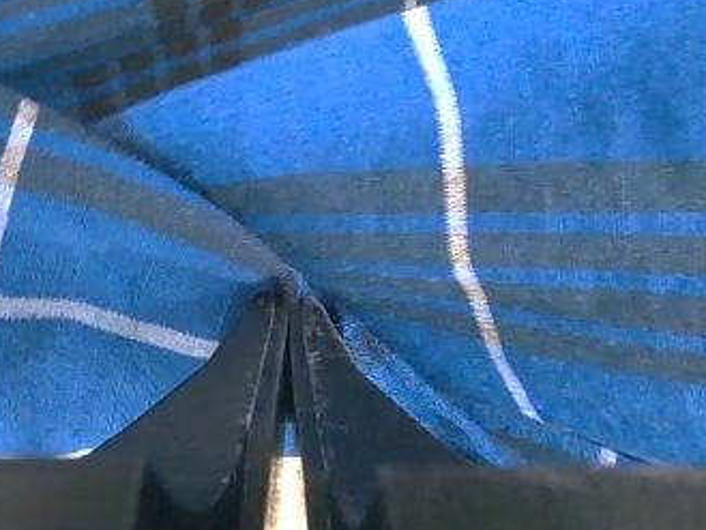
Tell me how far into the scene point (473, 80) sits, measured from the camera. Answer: 14.8 centimeters.
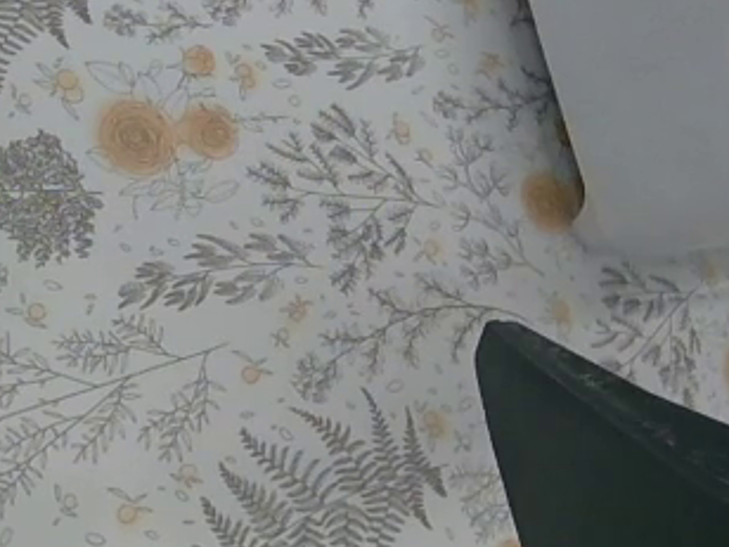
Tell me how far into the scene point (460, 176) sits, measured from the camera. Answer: 54.8 centimeters.
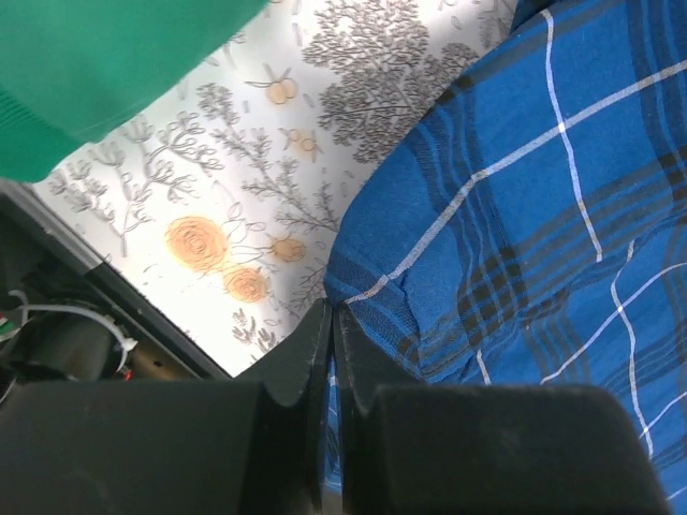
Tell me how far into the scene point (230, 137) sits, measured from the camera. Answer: 22.4 centimeters.
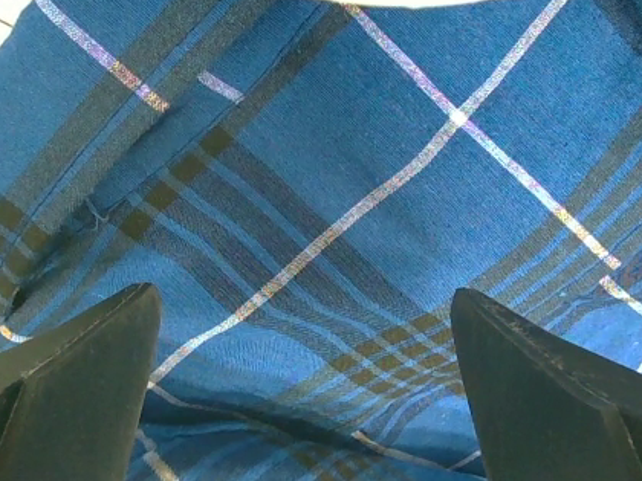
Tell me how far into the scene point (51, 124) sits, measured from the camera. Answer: 12.4 centimeters.
